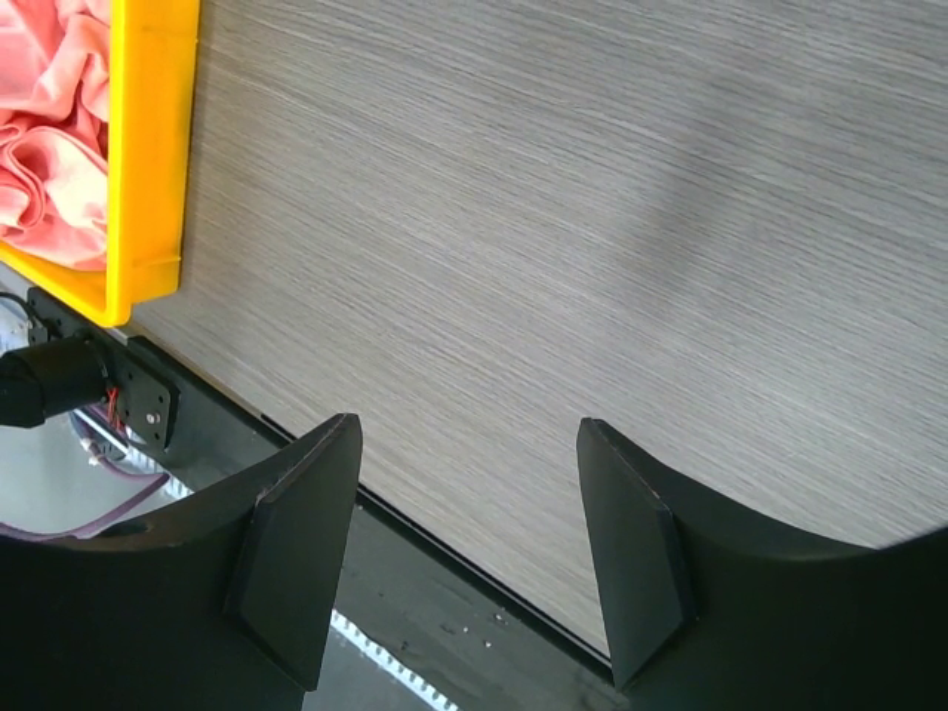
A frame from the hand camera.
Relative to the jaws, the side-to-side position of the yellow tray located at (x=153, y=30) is 188 mm left.
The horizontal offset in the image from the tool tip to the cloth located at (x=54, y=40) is 291 mm left.
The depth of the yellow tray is 337 mm.
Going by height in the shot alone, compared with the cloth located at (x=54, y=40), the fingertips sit lower.
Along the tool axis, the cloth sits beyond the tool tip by 339 mm.
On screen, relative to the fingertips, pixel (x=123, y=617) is lower.
